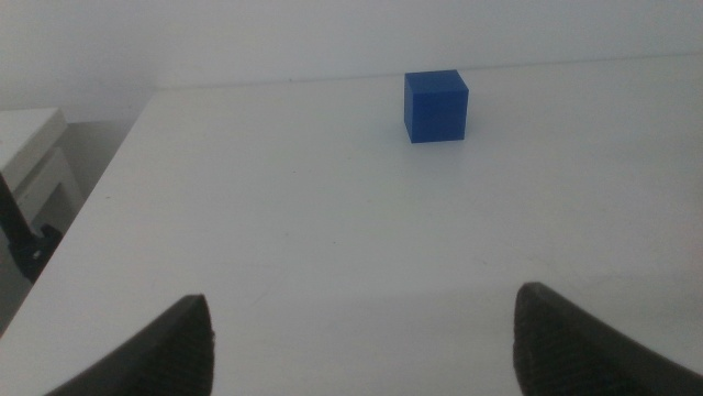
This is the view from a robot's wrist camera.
1. am i left of the blue cube
(Y/N)
Y
2. Would the hand remain short of the blue cube following a 0.46 metres forward move along its axis? (Y/N)
N
